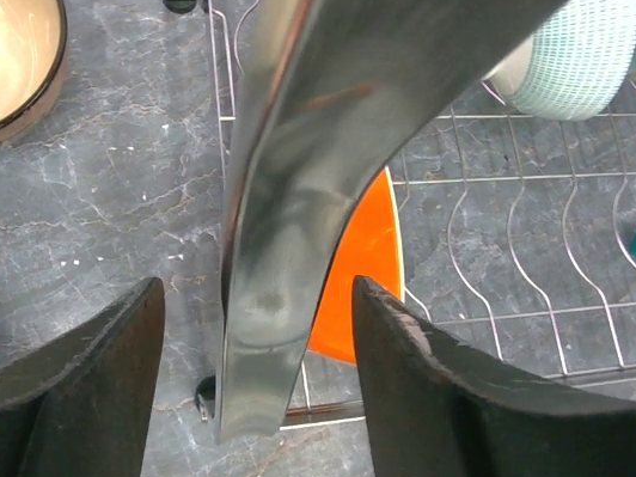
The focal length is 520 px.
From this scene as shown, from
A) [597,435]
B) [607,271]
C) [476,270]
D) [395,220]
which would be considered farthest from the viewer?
[607,271]

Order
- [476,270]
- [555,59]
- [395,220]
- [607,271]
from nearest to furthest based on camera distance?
1. [395,220]
2. [555,59]
3. [476,270]
4. [607,271]

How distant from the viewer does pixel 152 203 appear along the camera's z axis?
30.8 cm

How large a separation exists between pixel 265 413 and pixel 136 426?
0.133ft

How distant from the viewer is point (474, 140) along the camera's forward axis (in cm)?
38.0

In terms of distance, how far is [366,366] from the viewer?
13.7cm

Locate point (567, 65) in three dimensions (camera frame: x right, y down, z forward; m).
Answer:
(0.126, -0.088, 0.274)

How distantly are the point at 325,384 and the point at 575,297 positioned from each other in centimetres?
19.0

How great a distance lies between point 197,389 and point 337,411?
0.085 m

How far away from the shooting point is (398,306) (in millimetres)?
120

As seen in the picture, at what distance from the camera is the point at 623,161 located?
411 millimetres

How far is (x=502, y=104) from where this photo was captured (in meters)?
0.393

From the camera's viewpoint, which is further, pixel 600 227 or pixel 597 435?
pixel 600 227

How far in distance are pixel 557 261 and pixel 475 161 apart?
0.090m

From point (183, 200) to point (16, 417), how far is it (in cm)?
26.3

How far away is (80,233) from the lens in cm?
29.3

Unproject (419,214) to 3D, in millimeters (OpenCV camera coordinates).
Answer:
(67, -16, 357)

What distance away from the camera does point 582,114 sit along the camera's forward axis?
301 mm

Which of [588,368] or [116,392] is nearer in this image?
[116,392]

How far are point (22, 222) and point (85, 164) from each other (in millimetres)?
50

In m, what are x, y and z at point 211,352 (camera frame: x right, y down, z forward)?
(-0.064, 0.067, 0.303)

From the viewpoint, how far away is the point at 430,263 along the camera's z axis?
35.2 centimetres

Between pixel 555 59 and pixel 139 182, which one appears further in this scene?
pixel 139 182
